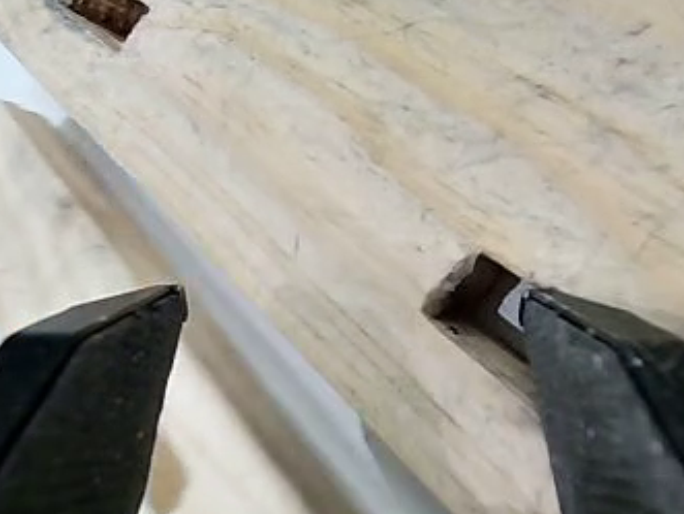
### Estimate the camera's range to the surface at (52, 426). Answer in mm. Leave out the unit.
64

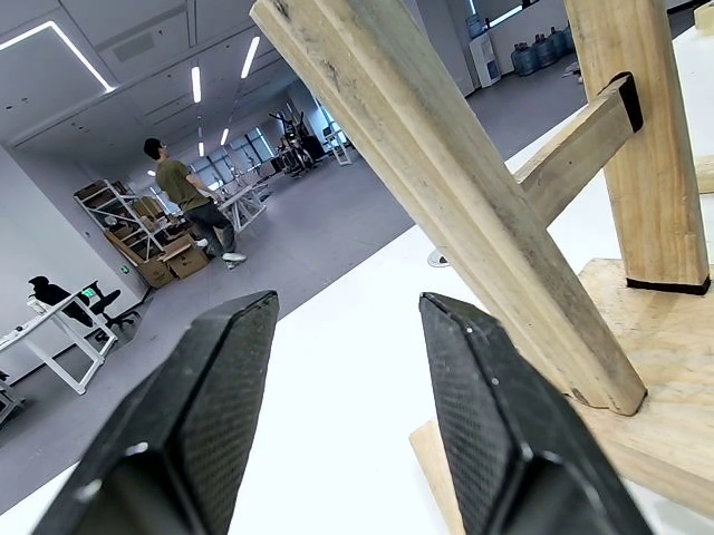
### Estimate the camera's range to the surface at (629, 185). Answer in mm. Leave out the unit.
186

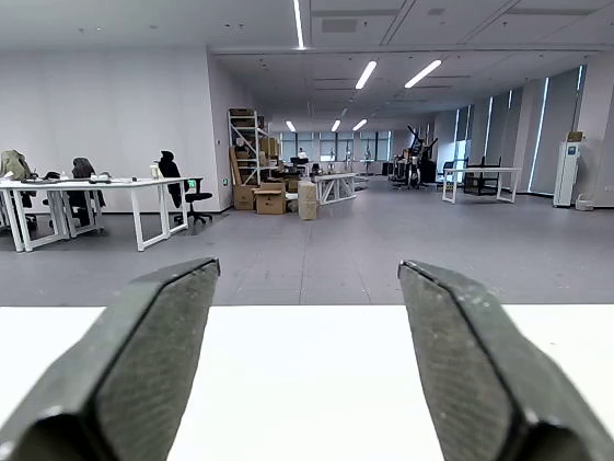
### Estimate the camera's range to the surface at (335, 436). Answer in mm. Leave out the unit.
247

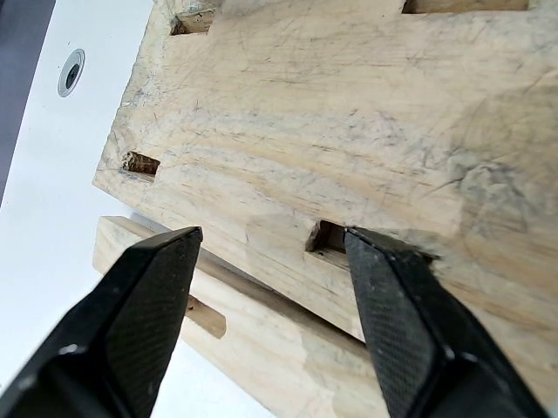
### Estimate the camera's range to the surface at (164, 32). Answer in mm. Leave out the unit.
172

